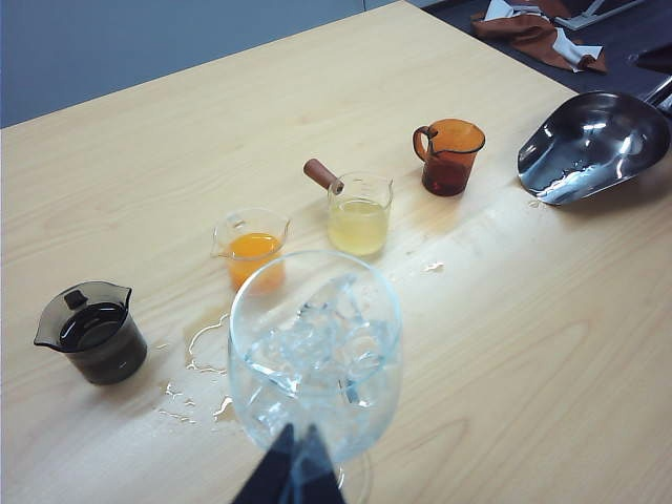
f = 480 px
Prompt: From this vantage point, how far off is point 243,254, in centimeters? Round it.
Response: About 41 centimeters.

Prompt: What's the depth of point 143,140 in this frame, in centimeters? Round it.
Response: About 56 centimeters.

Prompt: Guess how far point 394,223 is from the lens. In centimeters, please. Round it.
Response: About 49 centimeters.

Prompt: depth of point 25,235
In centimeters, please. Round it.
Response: About 46 centimeters.

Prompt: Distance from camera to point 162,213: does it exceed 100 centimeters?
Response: No.

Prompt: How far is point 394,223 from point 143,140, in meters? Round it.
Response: About 0.31 meters.

